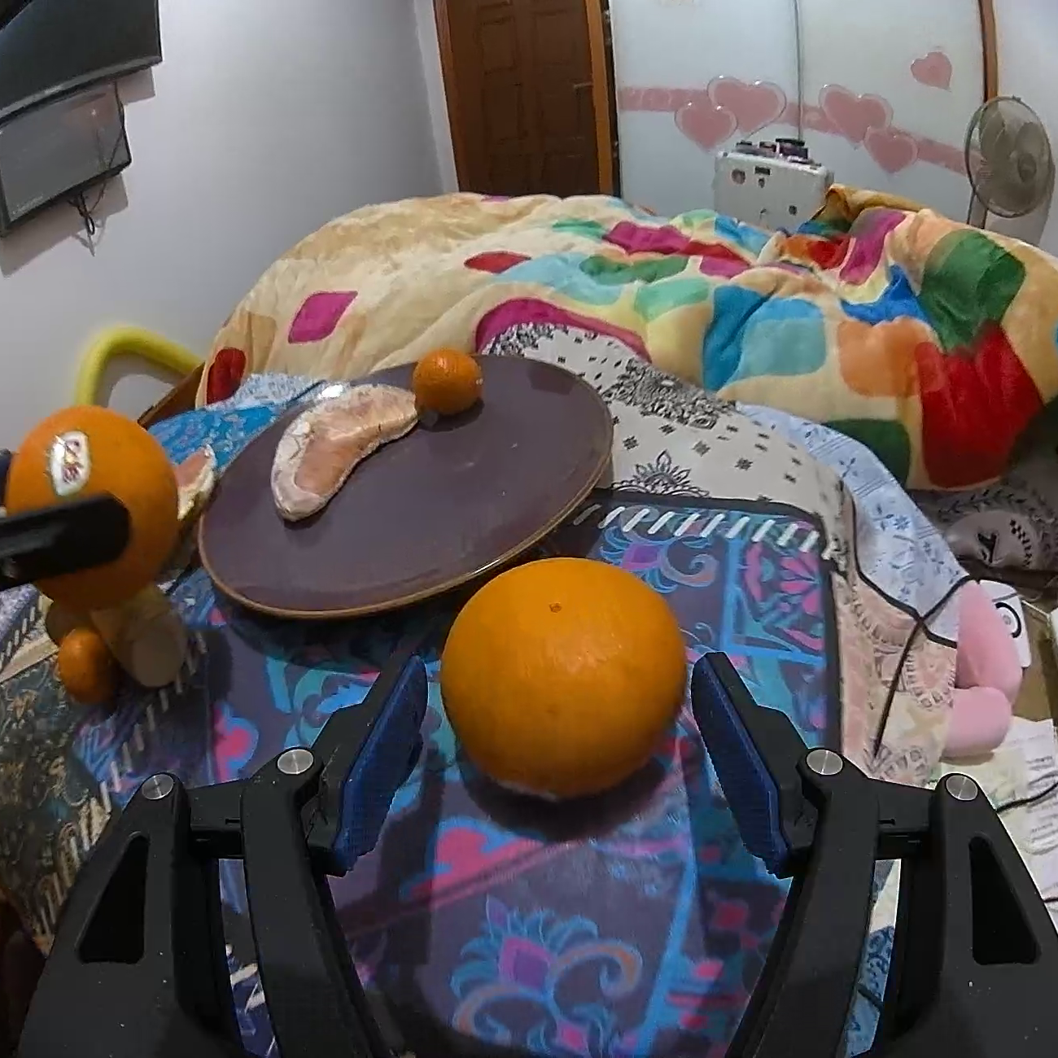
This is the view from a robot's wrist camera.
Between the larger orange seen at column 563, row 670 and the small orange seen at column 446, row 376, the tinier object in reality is the small orange.
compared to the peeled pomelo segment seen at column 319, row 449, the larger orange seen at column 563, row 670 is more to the right in this shot.
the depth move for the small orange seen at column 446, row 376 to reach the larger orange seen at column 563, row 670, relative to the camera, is closer
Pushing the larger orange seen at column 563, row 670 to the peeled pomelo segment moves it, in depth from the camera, farther
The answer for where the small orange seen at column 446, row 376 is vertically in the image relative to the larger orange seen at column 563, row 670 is up.
